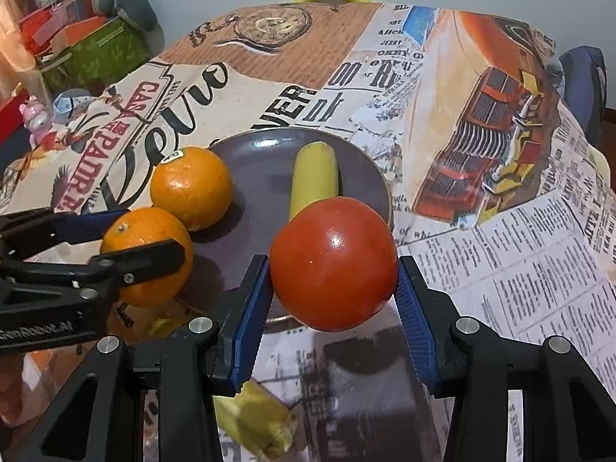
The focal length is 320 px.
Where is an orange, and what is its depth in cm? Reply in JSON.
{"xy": [191, 183], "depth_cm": 21.8}
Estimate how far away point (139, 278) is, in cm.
12.7
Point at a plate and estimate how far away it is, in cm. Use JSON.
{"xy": [258, 158], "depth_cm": 29.6}
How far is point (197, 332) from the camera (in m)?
0.072
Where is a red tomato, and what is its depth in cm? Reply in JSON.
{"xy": [333, 258], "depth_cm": 9.8}
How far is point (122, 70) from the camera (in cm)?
124.7
